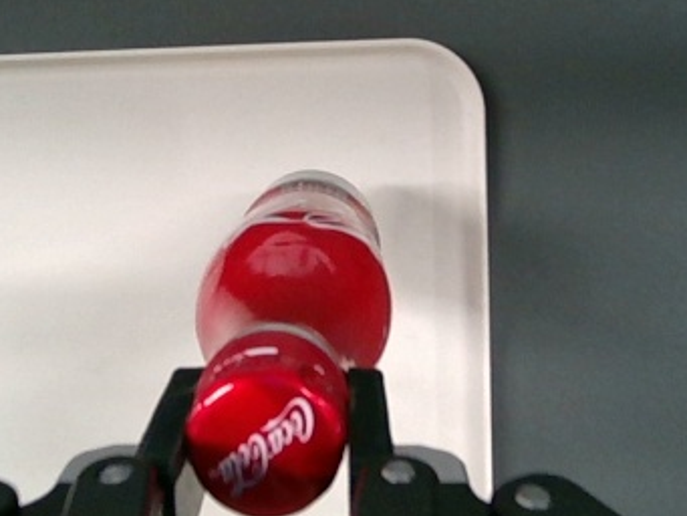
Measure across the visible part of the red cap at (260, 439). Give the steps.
Real size ≈ 3.0 cm
Endpoints: (228, 505), (311, 339)
Size in pixels = √((311 − 228)² + (505 − 339)²) = 186 px
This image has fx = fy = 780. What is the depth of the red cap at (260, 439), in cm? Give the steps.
Distance = focal length × real size ÷ size in pixels = 780 × 3.0 ÷ 186 = 12.6 cm
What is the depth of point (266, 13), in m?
0.375
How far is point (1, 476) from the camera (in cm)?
38.6
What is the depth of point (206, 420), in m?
0.126
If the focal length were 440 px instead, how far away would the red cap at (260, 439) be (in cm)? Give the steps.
Distance = focal length × real size ÷ size in pixels = 440 × 3.0 ÷ 186 = 7.1 cm
